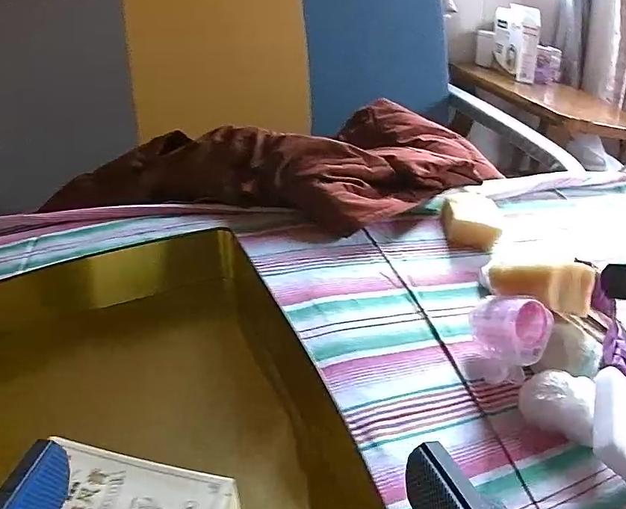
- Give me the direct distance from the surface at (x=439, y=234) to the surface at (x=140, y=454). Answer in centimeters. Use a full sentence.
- From the surface at (x=439, y=234) to the surface at (x=140, y=454) it is 36.9 centimeters.
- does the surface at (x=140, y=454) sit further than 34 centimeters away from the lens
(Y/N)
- N
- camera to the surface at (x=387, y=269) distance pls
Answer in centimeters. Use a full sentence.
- The surface at (x=387, y=269) sits 42.3 centimeters from the camera.
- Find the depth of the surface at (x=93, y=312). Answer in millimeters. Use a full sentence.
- The surface at (x=93, y=312) sits 348 millimeters from the camera.
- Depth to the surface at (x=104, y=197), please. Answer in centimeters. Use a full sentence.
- The z-distance from the camera to the surface at (x=104, y=197) is 63.5 centimeters.
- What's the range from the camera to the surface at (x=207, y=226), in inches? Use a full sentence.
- The surface at (x=207, y=226) has a depth from the camera of 18.3 inches.
